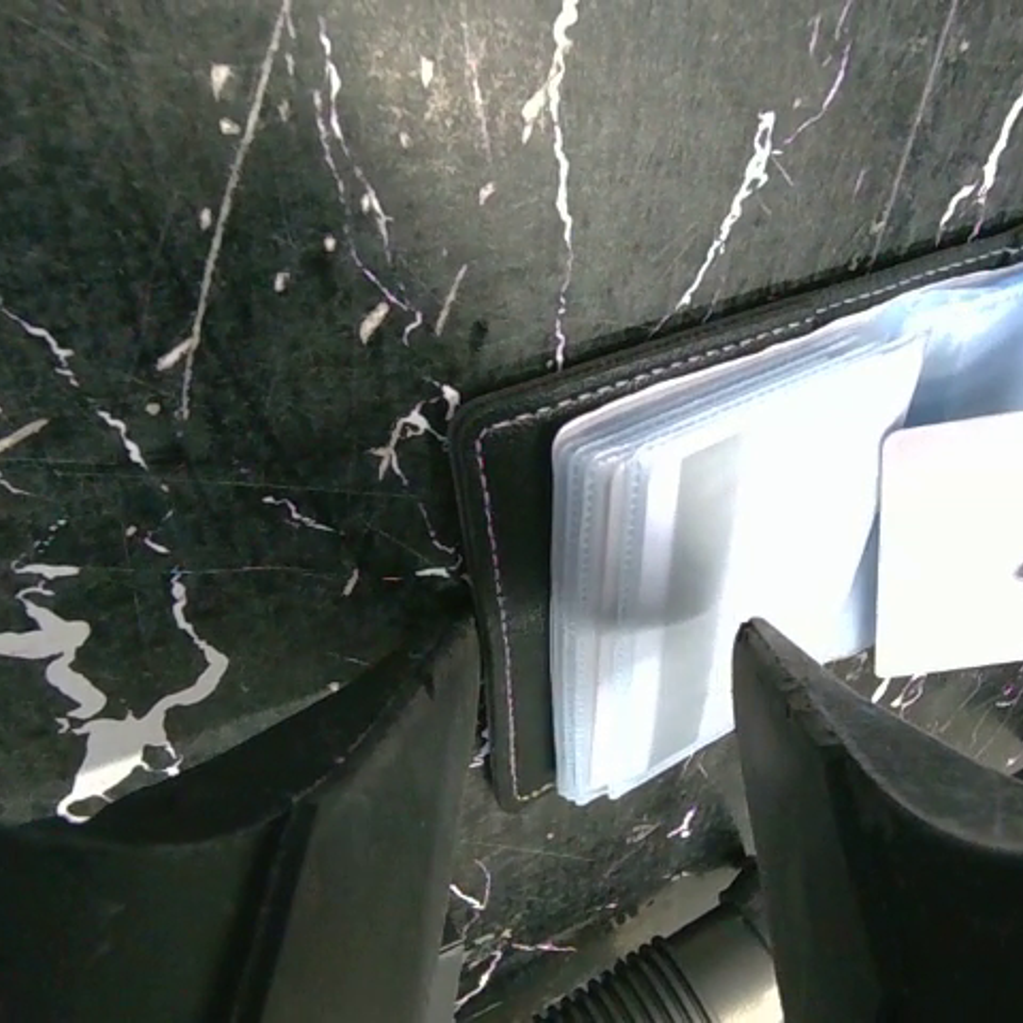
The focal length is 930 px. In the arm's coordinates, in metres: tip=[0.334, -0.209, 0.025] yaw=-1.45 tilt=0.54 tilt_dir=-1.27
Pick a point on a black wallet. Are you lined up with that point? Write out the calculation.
Black wallet: at (506, 555)
Spot straight below the gripper: (599, 629)
Offset right in the image ≈ -0.012 m
Offset up in the image ≈ 0.020 m
Image right, in the arm's axes = (cos(yaw), sin(yaw)) = (cos(-1.45), sin(-1.45)) = (0.121, -0.993)
Image up, in the arm's axes = (-sin(yaw), cos(yaw)) = (0.993, 0.121)
Move = offset right × image right + offset up × image up = -0.012 × (0.121, -0.993) + 0.020 × (0.993, 0.121) = (0.018, 0.014) m
Goal = tip + move = (0.334, -0.209) + (0.018, 0.014) = (0.352, -0.195) m
Length of the move = √(0.018² + 0.014²) = 0.023 m
Lined up (within 0.02 m)? 0.023 ≥ 0.02, so no
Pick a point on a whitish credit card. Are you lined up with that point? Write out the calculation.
Whitish credit card: at (987, 544)
Spot straight below the gripper: (599, 629)
Offset right in the image ≈ 0.079 m
Offset up in the image ≈ -0.011 m, after correcting for the viewing angle (in raw pixels, the point is above the landing spot)
Image right, in the arm's axes = (cos(yaw), sin(yaw)) = (cos(-1.45), sin(-1.45)) = (0.121, -0.993)
Image up, in the arm's axes = (-sin(yaw), cos(yaw)) = (0.993, 0.121)
Move = offset right × image right + offset up × image up = 0.079 × (0.121, -0.993) + (-0.011) × (0.993, 0.121) = (-0.001, -0.080) m
Goal = tip + move = (0.334, -0.209) + (-0.001, -0.080) = (0.333, -0.289) m
Length of the move = √((-0.001)² + (-0.080)²) = 0.080 m
Lined up (within 0.02 m)? 0.080 ≥ 0.02, so no
